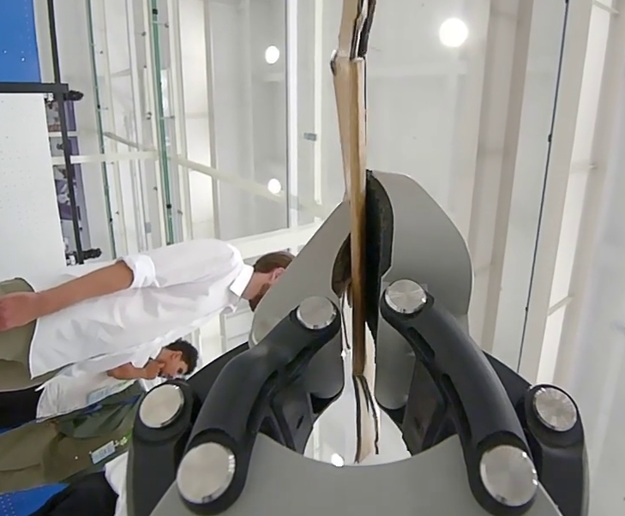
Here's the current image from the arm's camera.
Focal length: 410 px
Find the depth of the surface at (x=226, y=261). Measure in cm. Number only. Answer: 151.9
Distance between the surface at (x=27, y=454) and the surface at (x=436, y=285) please
Measure in cm. Number only. Answer: 300.5
Who's closer to the camera, the surface at (x=557, y=419) or the surface at (x=27, y=454)? Answer: surface at (x=557, y=419)
distance camera the surface at (x=118, y=292)
Measure in cm. Number only. Answer: 136.2
If you measured from the camera, would the surface at (x=570, y=442) or the surface at (x=388, y=209) be closer? Answer: surface at (x=570, y=442)
